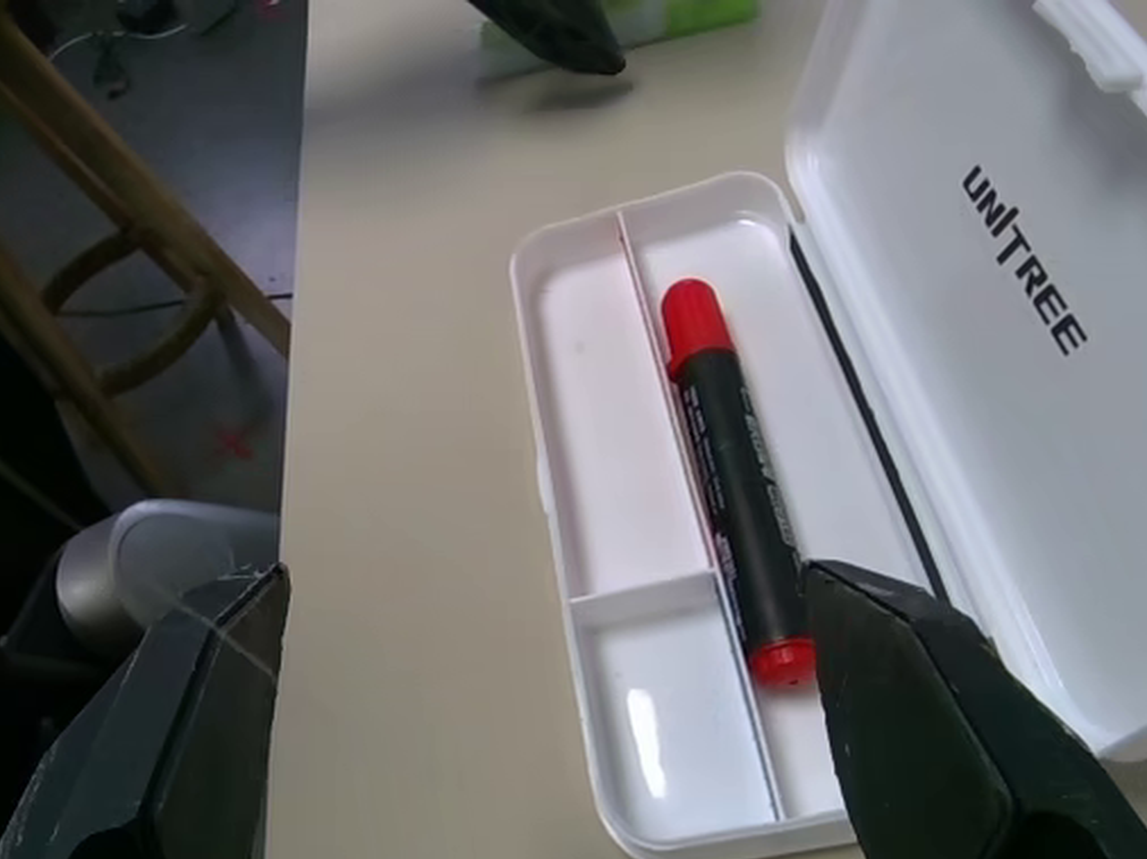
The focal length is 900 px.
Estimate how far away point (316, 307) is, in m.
0.33
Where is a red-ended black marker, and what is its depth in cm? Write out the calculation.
Pixel: (758, 556)
Endpoints: (702, 493), (772, 474)
Span in the image = √((772 - 702)² + (493 - 474)²) = 73 px
True span ≈ 1.7 cm
Distance from the camera = focal length × true span / span in the image = 900 × 1.7 / 73 = 21.0 cm
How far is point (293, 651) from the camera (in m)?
0.25
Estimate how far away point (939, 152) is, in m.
0.20
